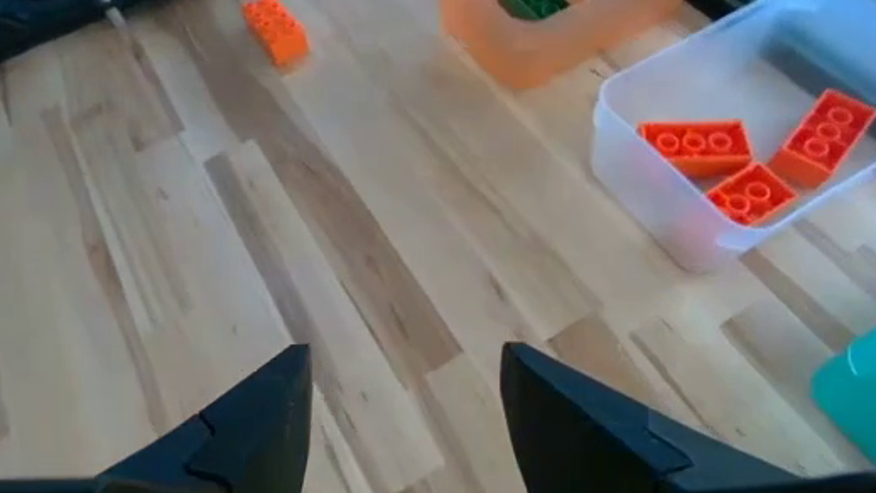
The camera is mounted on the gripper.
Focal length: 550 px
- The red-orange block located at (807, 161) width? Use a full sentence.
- For the red-orange block located at (807, 161), the width is 34 millimetres.
